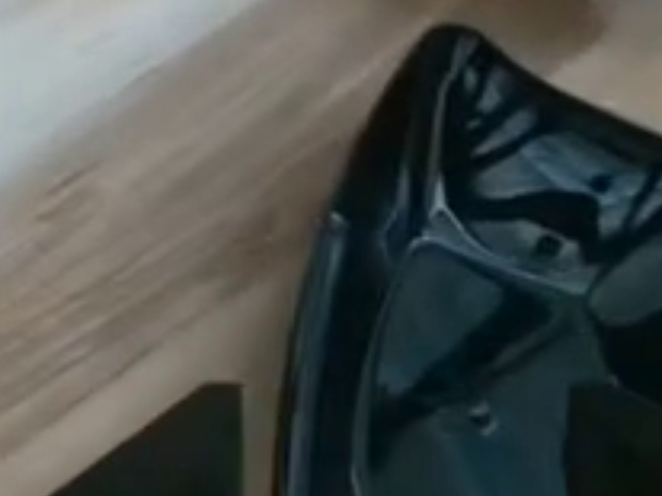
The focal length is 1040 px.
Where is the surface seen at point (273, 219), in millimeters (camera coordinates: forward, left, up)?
(159, 9, 4)

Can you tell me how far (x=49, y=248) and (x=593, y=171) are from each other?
3.11 inches

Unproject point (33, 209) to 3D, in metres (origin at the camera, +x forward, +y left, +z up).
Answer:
(0.145, 0.042, 0.005)

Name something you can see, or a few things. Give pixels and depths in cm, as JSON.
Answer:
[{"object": "plate", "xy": [532, 363], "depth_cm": 14.5}]

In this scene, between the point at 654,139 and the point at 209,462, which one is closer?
the point at 209,462

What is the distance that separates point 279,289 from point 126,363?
1.01 inches

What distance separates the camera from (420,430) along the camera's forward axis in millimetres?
140

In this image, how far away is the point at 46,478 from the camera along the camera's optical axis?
14.3cm

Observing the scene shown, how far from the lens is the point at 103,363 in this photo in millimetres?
147

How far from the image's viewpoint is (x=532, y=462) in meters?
0.14

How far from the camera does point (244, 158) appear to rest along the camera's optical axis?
158mm

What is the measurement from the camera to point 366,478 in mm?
137

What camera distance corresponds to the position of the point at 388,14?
0.555 ft

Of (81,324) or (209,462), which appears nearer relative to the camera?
(209,462)

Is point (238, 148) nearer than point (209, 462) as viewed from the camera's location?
No

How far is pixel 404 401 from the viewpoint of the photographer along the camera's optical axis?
140 millimetres

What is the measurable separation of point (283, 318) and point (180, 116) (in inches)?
1.34

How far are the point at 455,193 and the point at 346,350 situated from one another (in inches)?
1.06
